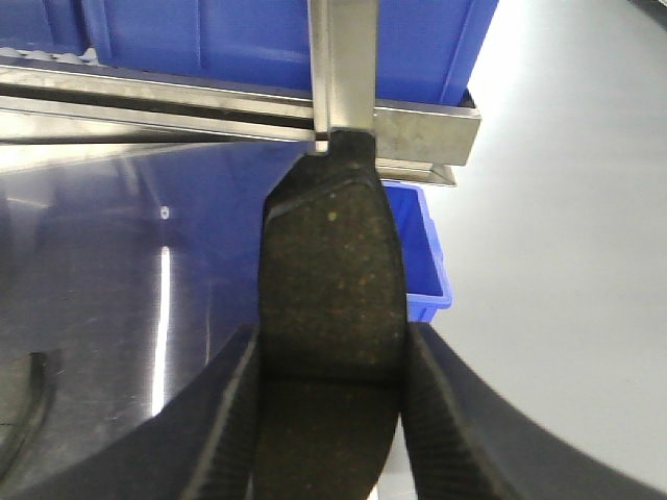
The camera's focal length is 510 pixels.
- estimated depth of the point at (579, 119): 2.3 m
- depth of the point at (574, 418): 1.3 m
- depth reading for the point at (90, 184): 0.5 m
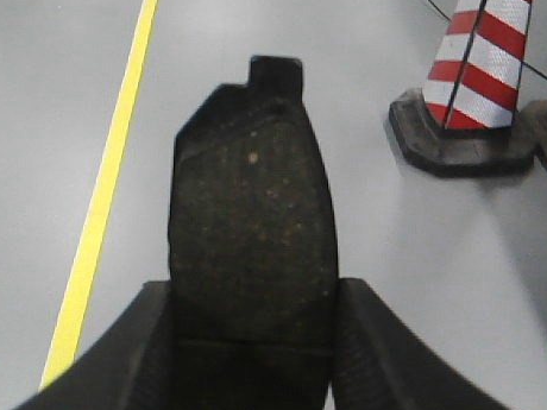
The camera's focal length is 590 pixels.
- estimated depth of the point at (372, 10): 2.4 m
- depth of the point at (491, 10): 1.5 m
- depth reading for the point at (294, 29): 2.3 m
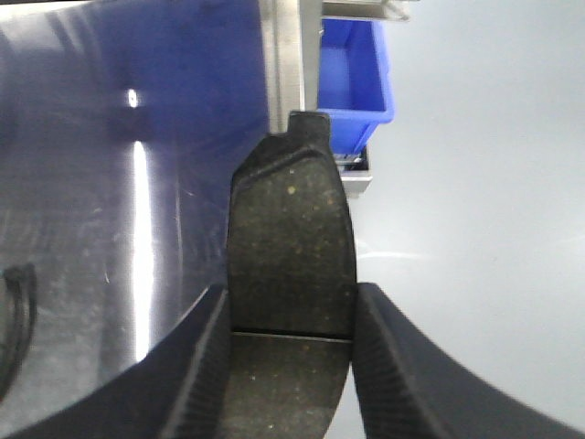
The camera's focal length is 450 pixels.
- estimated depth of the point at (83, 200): 0.4 m
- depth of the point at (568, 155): 1.4 m
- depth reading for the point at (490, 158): 1.4 m
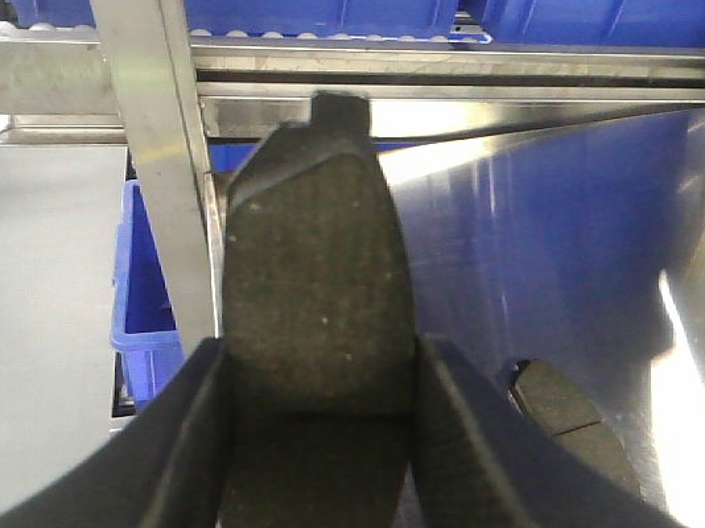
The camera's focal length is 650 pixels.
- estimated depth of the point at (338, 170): 0.1 m
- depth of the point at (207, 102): 0.5 m
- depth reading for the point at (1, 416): 1.3 m
